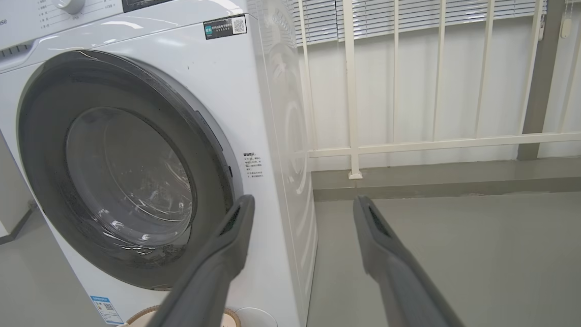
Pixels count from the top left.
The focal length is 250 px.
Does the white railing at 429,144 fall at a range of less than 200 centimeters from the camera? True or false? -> True
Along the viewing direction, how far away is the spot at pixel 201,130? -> 38.1 centimeters
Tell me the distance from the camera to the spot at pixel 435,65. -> 118.5 centimeters
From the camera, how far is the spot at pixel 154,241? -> 55.5 centimeters
